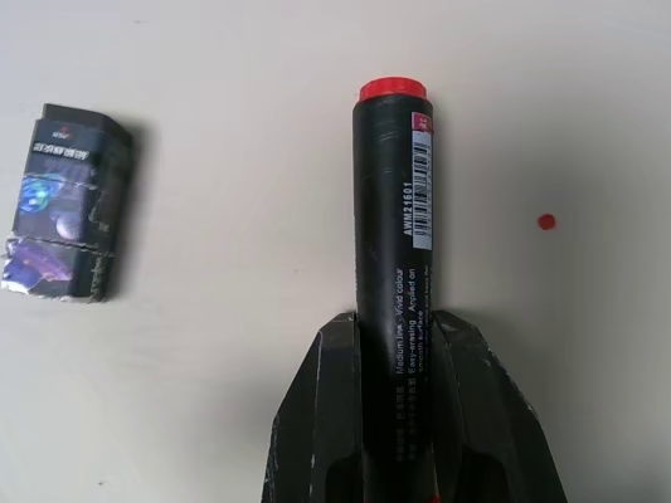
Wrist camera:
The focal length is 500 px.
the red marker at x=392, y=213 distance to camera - 0.108 meters
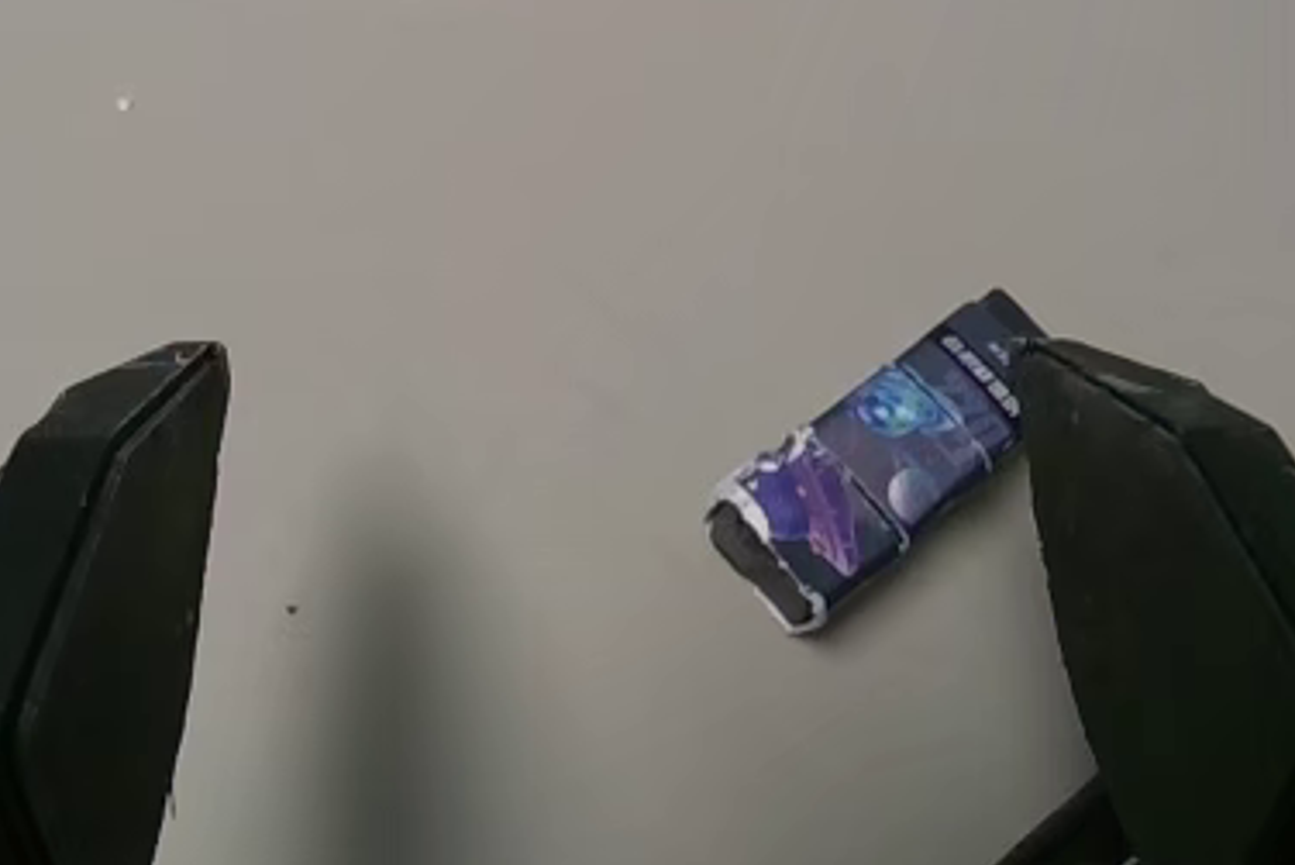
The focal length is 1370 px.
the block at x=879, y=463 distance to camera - 0.147 meters
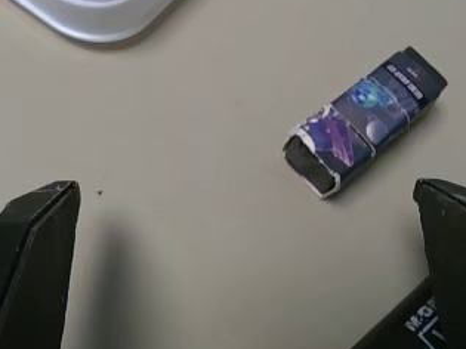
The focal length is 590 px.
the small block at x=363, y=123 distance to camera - 0.142 meters
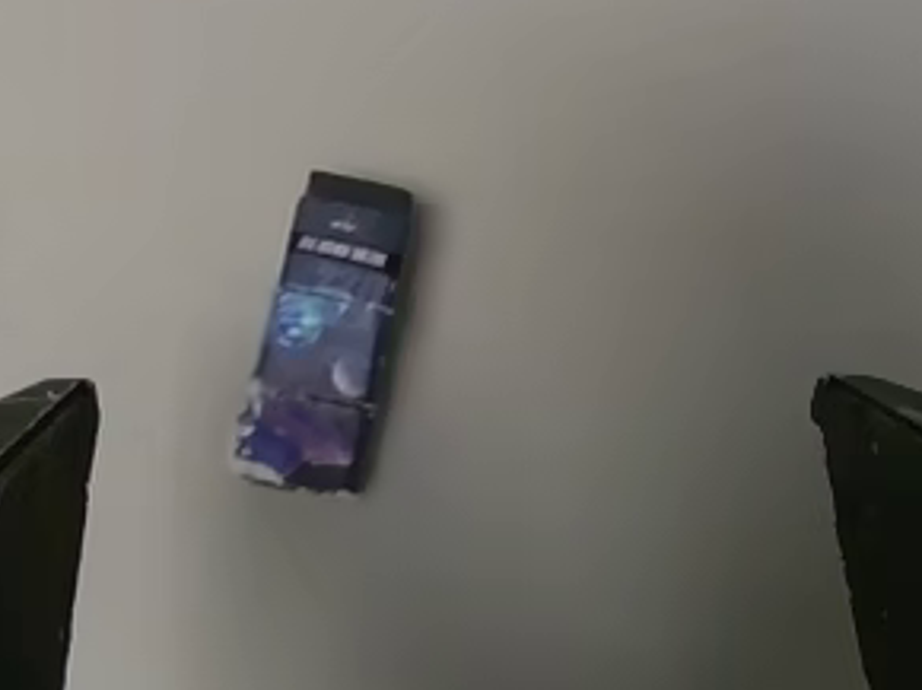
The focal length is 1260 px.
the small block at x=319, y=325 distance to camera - 0.166 meters
